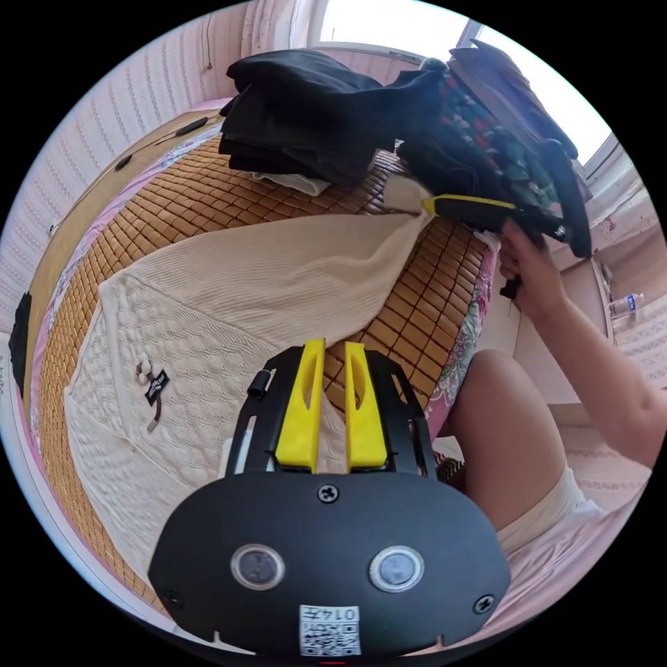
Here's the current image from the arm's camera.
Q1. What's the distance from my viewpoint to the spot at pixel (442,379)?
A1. 27.4 centimeters

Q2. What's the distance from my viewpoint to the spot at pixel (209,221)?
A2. 28.7 centimeters

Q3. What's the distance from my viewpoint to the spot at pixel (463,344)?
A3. 29.7 centimeters

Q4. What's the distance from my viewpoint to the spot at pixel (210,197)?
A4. 30.2 centimeters

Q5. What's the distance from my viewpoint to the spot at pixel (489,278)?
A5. 34.4 centimeters

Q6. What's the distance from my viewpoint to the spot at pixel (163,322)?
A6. 23.7 centimeters

